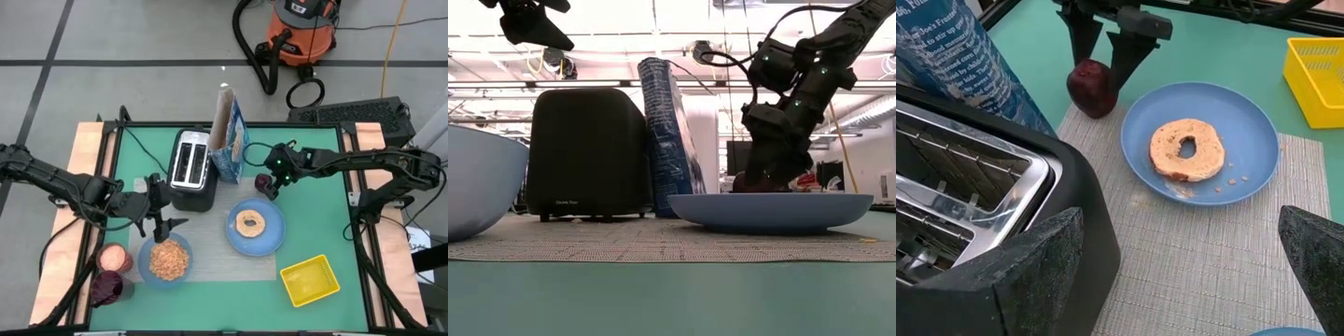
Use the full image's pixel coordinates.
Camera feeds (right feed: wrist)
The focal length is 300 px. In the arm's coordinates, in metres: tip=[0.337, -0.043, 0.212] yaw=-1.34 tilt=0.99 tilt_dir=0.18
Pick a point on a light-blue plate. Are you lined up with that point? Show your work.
Light-blue plate: pixel (1253, 121)
Going straight down, the gripper lands at: (1151, 329)
Offset right in the image ≈ 0.133 m
Offset up in the image ≈ 0.247 m
Image right, in the arm's axes = (cos(yaw), sin(yaw)) = (cos(-1.34), sin(-1.34)) = (0.229, -0.973)
Image up, in the arm's axes = (-sin(yaw), cos(yaw)) = (0.973, 0.229)
Move = offset right · image right + offset up · image up = 0.133 · (0.229, -0.973) + 0.247 · (0.973, 0.229) = (0.271, -0.073) m
New position = tip + move = (0.337, -0.043) + (0.271, -0.073) = (0.608, -0.116) m
Length of the move = √(0.271² + (-0.073)²) = 0.281 m
Lined up (within 0.02 m)? 0.281 ≥ 0.02, so no
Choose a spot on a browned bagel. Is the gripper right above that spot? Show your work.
Browned bagel: pixel (1185, 149)
Going straight down, the gripper lands at: (1151, 329)
Offset right in the image ≈ 0.039 m
Offset up in the image ≈ 0.202 m
Image right, in the arm's axes = (cos(yaw), sin(yaw)) = (cos(-1.34), sin(-1.34)) = (0.229, -0.973)
Image up, in the arm's axes = (-sin(yaw), cos(yaw)) = (0.973, 0.229)
Move = offset right · image right + offset up · image up = 0.039 · (0.229, -0.973) + 0.202 · (0.973, 0.229) = (0.205, 0.008) m
New position = tip + move = (0.337, -0.043) + (0.205, 0.008) = (0.542, -0.035) m
Length of the move = √(0.205² + 0.008²) = 0.205 m
Lined up (within 0.02 m)? 0.205 ≥ 0.02, so no
